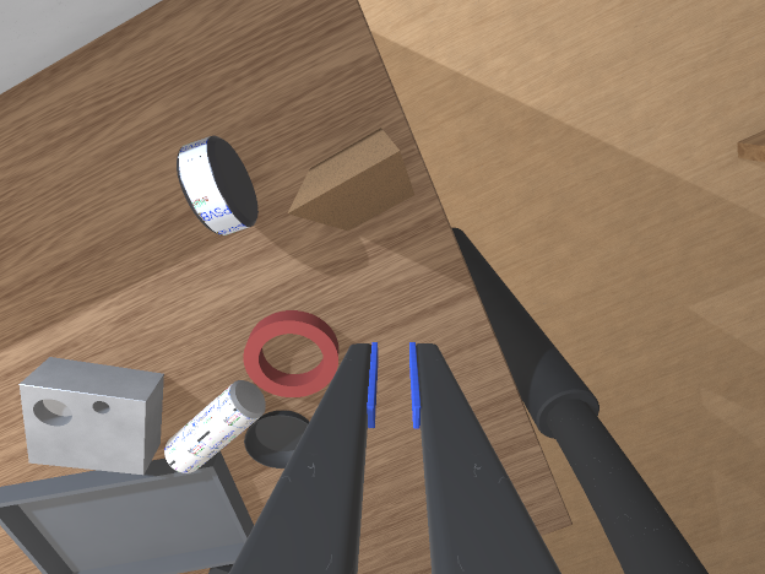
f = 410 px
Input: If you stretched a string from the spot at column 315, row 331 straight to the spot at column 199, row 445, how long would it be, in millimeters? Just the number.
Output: 202
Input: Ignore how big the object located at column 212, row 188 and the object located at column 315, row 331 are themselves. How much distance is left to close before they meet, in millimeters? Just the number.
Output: 117
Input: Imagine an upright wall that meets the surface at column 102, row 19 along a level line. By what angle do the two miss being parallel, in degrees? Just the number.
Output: 0
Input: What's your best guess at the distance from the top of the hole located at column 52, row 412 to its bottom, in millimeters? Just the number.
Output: 16
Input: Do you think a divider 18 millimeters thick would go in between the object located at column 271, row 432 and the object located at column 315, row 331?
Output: Yep
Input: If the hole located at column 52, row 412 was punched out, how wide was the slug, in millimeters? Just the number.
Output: 39
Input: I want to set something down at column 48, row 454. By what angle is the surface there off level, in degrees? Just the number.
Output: 0
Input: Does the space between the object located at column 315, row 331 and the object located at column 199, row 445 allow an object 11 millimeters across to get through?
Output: Yep
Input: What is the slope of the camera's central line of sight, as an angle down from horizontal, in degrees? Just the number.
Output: 64
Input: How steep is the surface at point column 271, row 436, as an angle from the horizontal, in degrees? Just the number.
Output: 0
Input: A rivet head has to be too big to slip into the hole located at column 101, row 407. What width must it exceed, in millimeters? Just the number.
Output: 18
